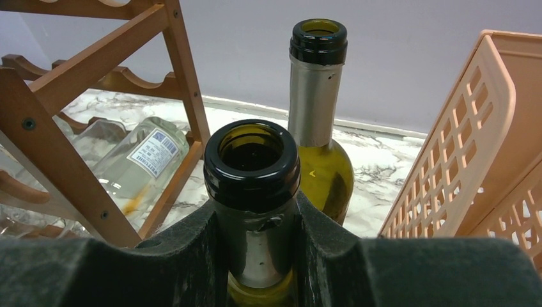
Question: Which side edge, left or right, could the rack at pixel x=76, y=201 reach with the shorter sideways trip?
Answer: Left.

Question: Suppose two grippers wait at opposite side edges of the image. Which one, left or right, has the shorter reach to the rack at pixel x=76, y=201?
Answer: Left.

